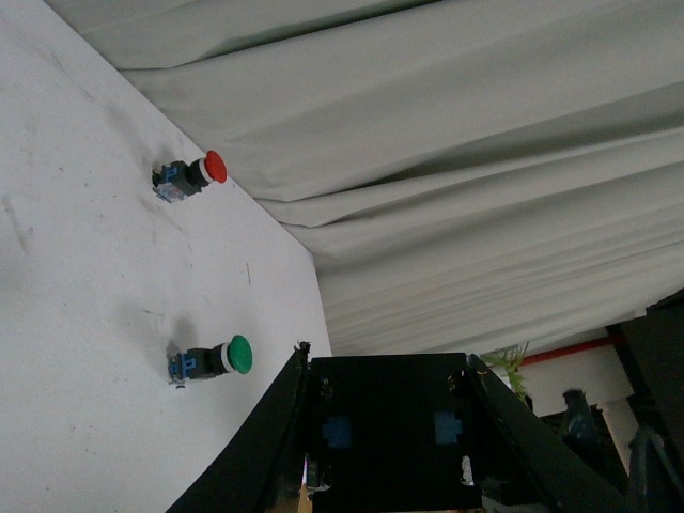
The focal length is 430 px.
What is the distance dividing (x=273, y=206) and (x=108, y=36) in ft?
1.309

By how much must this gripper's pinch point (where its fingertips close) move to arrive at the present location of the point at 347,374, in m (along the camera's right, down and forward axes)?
(-0.008, 0.001, -0.015)

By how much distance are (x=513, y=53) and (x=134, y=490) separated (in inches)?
23.59

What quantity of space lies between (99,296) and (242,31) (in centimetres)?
28.9

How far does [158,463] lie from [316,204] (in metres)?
0.517

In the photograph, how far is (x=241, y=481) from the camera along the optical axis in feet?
0.202

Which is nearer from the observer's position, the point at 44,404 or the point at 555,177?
the point at 44,404

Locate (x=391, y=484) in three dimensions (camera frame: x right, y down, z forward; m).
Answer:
(0.009, 0.042, 0.079)

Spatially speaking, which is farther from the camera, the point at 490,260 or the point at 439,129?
the point at 490,260

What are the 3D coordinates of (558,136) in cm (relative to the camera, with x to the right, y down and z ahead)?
(35.2, -20.6, 69.3)

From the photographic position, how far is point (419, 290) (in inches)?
47.49

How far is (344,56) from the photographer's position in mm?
471

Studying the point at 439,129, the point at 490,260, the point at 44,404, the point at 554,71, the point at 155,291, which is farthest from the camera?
the point at 490,260

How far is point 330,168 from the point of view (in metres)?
0.687

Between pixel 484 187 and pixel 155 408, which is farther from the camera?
pixel 484 187

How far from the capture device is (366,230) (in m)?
0.898

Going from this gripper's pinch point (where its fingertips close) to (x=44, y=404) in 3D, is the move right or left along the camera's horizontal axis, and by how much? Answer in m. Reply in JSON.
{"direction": "left", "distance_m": 0.208}

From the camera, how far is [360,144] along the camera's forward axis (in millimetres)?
640

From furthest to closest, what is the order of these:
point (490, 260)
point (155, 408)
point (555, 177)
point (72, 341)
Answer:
point (490, 260), point (555, 177), point (155, 408), point (72, 341)

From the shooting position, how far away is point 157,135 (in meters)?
0.514

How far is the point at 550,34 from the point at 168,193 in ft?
1.584

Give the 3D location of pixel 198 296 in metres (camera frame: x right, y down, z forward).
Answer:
(-0.171, 0.041, 0.502)

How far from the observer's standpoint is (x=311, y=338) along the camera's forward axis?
871 mm

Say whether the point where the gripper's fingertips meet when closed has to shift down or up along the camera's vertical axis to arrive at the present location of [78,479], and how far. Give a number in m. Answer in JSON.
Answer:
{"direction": "down", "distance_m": 0.128}

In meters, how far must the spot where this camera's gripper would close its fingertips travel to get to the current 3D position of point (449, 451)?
0.028

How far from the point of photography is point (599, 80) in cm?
57.9

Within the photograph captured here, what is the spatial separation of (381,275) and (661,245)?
36.35 inches
